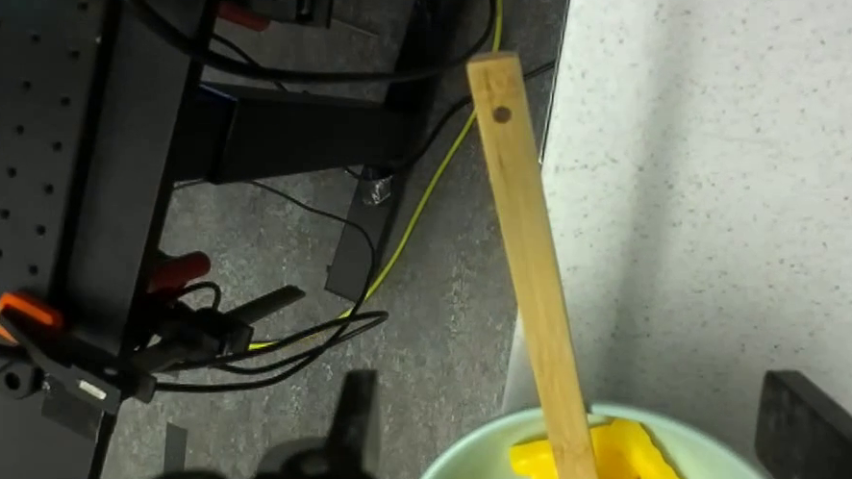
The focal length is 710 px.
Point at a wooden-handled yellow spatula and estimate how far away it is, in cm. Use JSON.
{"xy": [542, 306], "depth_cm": 23.9}
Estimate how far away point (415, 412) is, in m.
1.288
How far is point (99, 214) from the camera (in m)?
0.390
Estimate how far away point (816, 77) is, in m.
0.304
